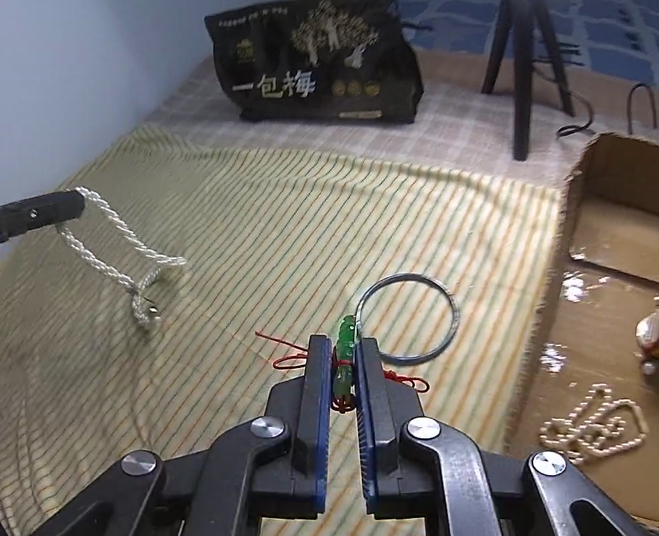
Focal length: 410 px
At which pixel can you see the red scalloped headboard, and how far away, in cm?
No red scalloped headboard in this image
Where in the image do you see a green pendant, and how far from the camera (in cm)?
346,356, 12 cm
